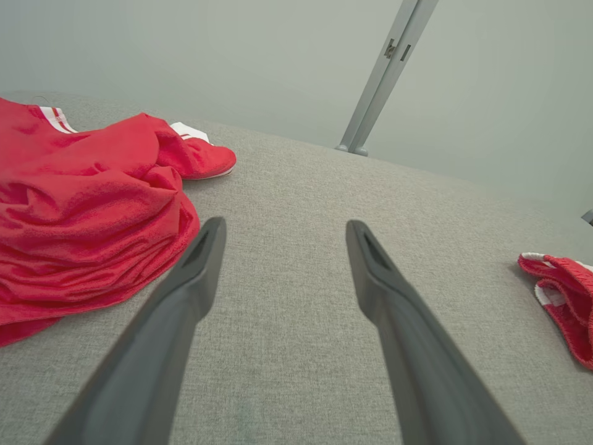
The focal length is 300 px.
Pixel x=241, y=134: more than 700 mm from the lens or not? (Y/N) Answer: N
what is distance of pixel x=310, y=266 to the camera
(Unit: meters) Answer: about 0.243 m
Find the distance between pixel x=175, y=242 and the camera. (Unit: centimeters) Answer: about 20.5 cm
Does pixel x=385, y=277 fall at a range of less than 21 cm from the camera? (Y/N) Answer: Y
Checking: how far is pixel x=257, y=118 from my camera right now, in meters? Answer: about 0.638 m
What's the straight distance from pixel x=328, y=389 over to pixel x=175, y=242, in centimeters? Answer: about 13.8 cm
